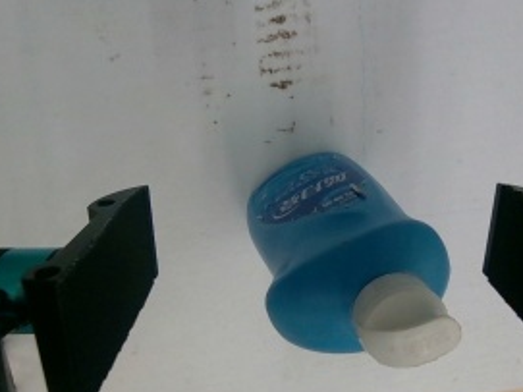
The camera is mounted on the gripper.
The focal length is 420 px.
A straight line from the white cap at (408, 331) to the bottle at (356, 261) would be 3.5 centimetres long.
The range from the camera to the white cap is 14.0 centimetres.
